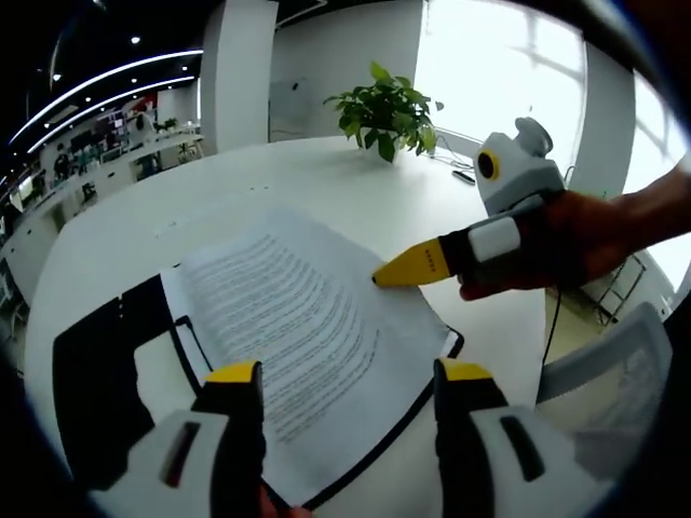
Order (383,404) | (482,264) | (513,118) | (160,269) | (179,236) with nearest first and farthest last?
(482,264), (383,404), (160,269), (179,236), (513,118)

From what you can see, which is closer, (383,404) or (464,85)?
(383,404)

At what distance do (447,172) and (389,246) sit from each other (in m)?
0.697

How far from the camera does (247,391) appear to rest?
7.3 cm

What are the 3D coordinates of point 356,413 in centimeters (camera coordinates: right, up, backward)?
(0.7, -11.6, -14.2)

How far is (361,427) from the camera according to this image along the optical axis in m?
0.133

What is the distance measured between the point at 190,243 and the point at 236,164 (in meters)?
0.484

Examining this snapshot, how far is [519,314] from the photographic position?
243 millimetres

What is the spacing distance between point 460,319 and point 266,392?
215 mm

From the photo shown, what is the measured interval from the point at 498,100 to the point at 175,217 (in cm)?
250.8

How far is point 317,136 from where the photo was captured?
272.4cm

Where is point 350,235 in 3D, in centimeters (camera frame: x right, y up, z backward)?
(0.3, 3.7, -35.1)

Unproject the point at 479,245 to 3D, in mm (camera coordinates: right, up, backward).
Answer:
(77, 8, -118)

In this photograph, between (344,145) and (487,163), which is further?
(344,145)

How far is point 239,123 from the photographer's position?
2.137 meters

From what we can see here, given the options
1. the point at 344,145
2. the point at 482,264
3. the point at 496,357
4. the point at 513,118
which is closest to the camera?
the point at 482,264

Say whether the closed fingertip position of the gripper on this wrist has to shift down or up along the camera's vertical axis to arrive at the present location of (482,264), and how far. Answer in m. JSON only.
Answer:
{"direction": "up", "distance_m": 0.055}

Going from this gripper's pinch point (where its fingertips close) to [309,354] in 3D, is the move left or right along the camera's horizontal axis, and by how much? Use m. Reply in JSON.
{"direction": "left", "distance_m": 0.037}

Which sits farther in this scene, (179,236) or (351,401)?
(179,236)

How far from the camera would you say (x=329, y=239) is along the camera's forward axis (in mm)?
326

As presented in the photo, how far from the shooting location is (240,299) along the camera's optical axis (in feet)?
0.716

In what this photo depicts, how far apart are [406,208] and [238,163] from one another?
0.595 m

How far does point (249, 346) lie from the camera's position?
0.582 ft

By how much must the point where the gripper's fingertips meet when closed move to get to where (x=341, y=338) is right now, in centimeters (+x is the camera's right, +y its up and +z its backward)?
(-0.9, -1.3, -8.1)

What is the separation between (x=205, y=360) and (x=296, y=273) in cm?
14.3

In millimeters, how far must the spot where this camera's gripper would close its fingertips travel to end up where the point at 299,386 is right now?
71

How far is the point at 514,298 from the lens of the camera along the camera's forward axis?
0.268 meters
